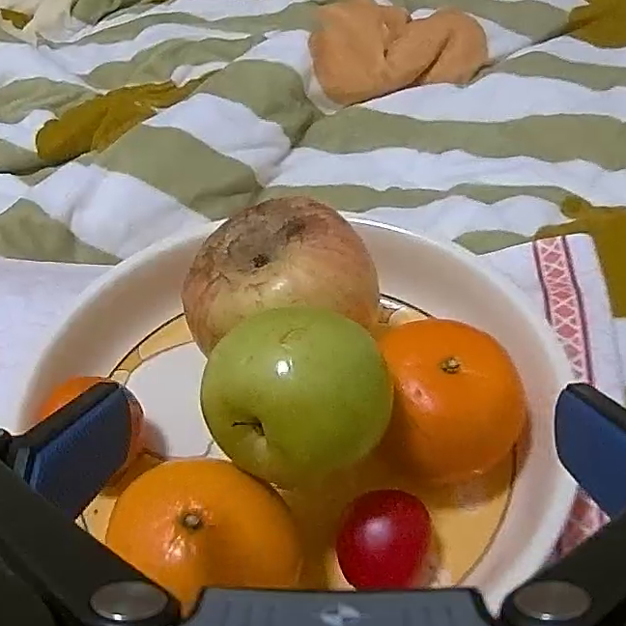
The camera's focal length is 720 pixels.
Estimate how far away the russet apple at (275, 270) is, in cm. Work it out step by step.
Actual size: about 6.7 cm
Edge pixels: (183, 283), (372, 257)
Apparent size = sqrt((372 - 183)^2 + (283 - 257)^2) = 191 px
Depth = focal length * actual size / apparent size = 720 * 6.7 / 191 = 25.3 cm
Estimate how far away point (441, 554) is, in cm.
21.6
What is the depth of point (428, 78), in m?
0.820
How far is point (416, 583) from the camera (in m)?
0.201
